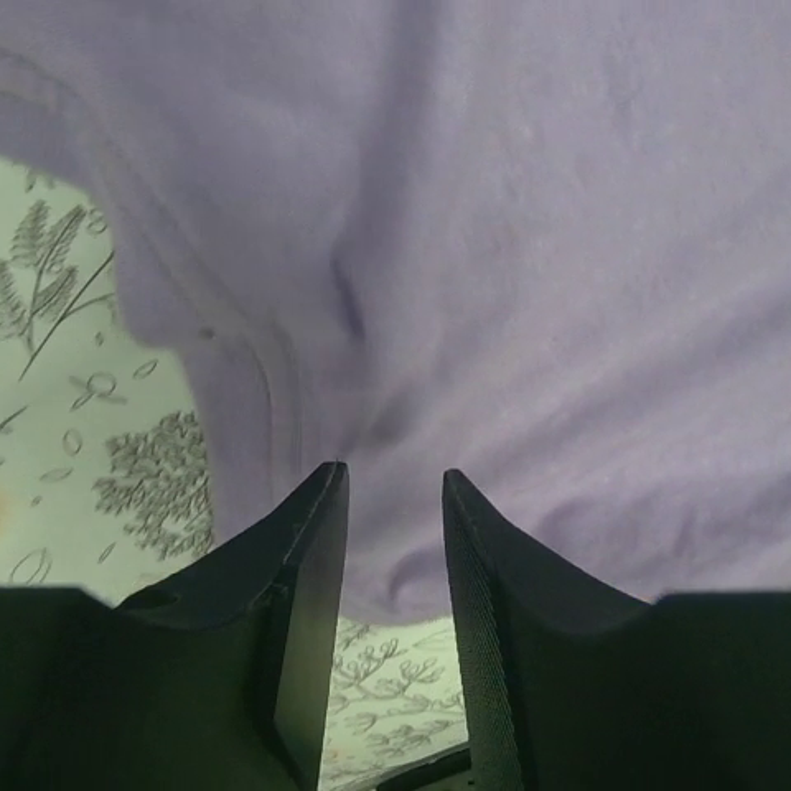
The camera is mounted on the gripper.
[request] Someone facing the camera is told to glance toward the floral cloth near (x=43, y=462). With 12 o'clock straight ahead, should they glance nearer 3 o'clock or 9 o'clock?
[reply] 3 o'clock
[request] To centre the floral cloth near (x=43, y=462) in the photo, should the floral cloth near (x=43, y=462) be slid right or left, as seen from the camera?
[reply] right
